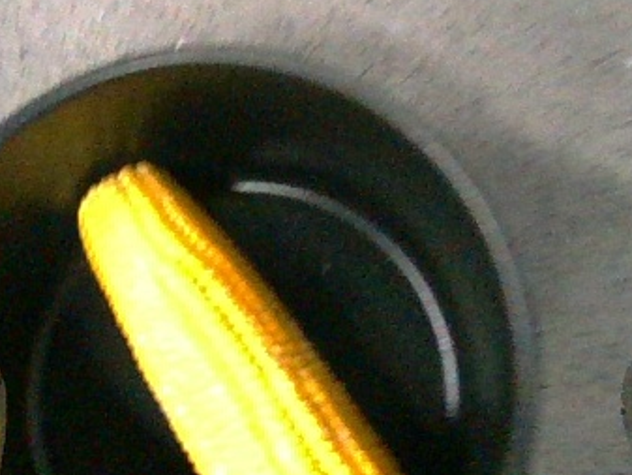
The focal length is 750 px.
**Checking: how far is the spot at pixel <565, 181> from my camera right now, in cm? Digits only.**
28

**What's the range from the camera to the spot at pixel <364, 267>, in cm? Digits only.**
27

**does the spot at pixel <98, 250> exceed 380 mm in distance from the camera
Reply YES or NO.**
NO.

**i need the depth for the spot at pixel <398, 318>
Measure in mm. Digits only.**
259

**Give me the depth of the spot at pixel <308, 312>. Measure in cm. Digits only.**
26

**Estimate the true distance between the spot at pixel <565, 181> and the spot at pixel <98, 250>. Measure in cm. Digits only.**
17

